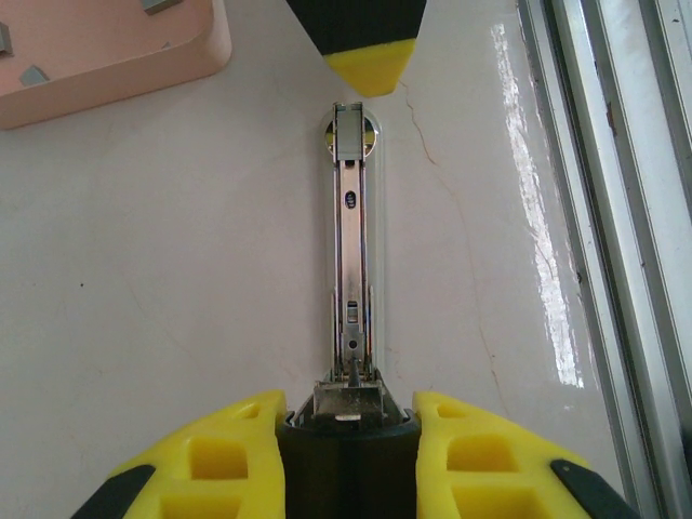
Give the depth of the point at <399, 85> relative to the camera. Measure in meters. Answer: 0.24 m
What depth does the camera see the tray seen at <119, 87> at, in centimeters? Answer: 24 cm
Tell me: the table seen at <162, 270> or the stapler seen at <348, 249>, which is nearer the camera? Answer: the stapler
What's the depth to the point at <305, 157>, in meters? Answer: 0.25 m
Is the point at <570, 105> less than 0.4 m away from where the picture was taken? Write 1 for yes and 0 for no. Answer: 1
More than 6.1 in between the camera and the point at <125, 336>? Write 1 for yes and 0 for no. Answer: 1
